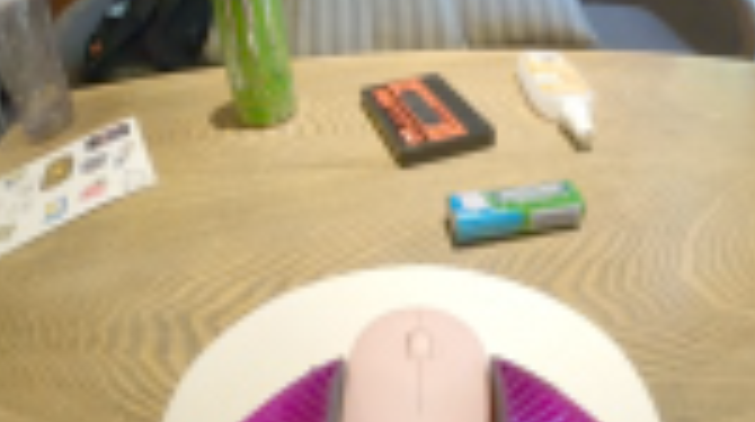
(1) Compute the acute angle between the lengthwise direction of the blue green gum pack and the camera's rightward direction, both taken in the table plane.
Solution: 6 degrees
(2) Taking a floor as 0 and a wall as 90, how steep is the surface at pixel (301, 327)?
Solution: 1 degree
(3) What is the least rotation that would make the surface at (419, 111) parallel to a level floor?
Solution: 0 degrees
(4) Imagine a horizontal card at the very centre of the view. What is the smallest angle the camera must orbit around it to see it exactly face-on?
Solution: 50 degrees
